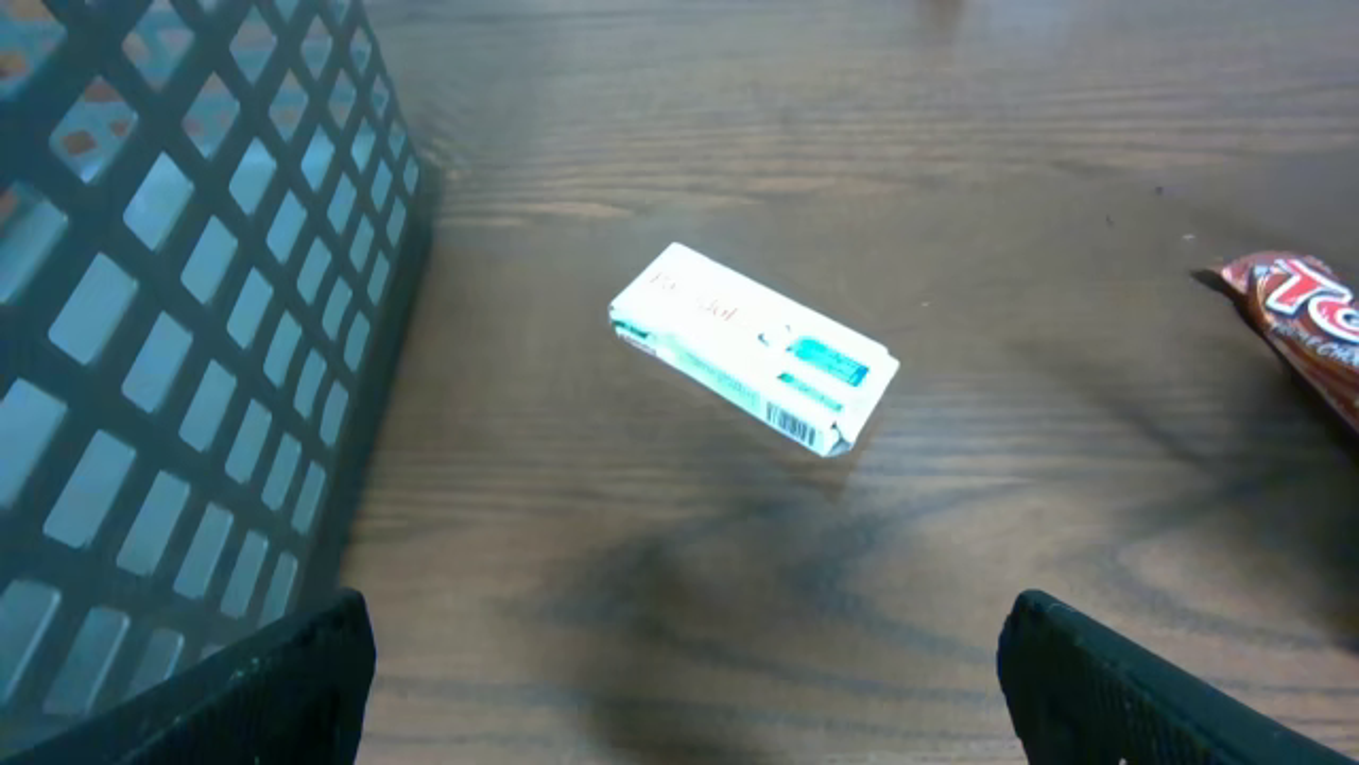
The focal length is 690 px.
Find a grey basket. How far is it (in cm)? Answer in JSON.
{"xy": [215, 202], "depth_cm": 20.3}
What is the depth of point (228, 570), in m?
0.21
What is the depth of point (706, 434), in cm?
31.8
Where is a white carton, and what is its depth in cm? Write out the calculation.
Pixel: (795, 368)
Edge pixels: (638, 277), (870, 411)
Apparent size = sqrt((870 - 638)^2 + (411 - 277)^2) = 268 px
True size: about 12.8 cm
Distance = focal length * true size / apparent size = 690 * 12.8 / 268 = 33.0 cm
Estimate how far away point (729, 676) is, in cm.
26.4
